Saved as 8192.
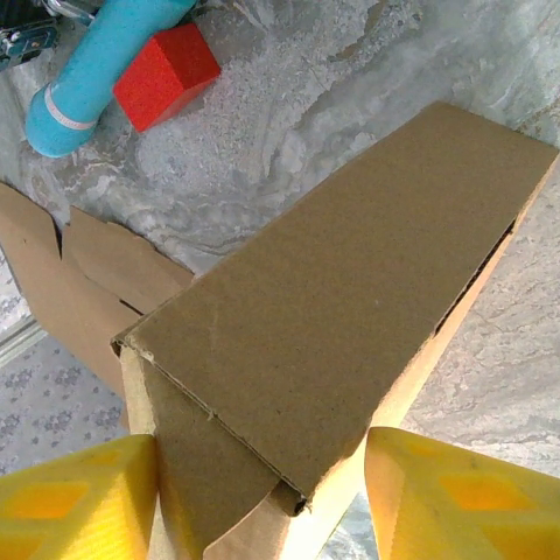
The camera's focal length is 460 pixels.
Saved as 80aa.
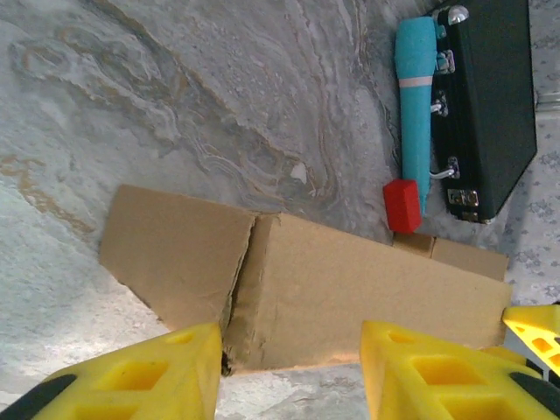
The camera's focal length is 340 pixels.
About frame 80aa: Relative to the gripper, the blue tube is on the right.
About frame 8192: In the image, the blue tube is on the left.
